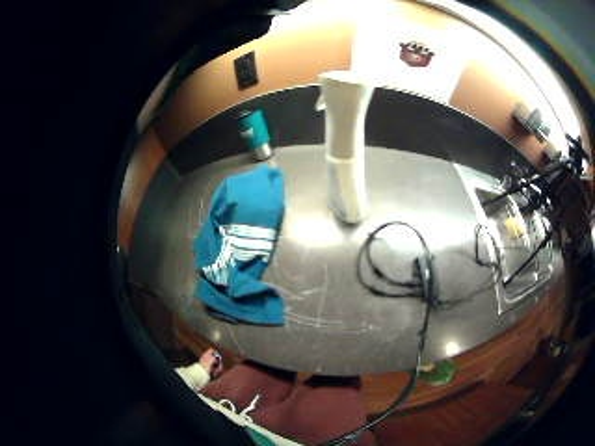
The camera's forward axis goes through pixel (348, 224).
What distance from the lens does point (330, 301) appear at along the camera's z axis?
25.9cm

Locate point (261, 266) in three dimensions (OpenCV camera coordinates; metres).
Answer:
(-0.183, 0.088, 0.278)

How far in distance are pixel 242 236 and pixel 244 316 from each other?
0.559 ft

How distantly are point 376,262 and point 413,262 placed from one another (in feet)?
0.260

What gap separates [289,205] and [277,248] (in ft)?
0.374

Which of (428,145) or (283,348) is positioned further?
(428,145)

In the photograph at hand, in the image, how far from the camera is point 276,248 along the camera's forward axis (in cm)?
30.7

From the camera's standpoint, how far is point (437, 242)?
312mm

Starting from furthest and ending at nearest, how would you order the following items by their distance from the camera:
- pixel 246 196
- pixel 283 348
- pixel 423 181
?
pixel 423 181 > pixel 246 196 > pixel 283 348

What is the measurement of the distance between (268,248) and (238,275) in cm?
8.7

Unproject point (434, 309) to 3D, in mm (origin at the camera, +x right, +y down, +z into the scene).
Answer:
(171, 169, 242)

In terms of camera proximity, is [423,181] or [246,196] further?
[423,181]

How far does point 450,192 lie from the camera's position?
15.37 inches

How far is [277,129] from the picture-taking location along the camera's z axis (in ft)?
1.437

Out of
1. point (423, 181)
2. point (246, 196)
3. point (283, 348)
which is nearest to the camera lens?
point (283, 348)

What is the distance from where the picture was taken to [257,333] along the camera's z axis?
8.77 inches

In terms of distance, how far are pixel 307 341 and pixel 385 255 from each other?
0.231m

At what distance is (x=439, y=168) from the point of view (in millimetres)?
441

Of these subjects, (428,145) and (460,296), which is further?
(428,145)

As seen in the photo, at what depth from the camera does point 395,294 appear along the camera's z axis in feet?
0.860

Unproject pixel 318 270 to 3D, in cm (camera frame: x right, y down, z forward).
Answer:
(-5.8, 8.9, 28.6)

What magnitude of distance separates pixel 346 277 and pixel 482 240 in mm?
383

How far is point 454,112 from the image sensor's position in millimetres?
309
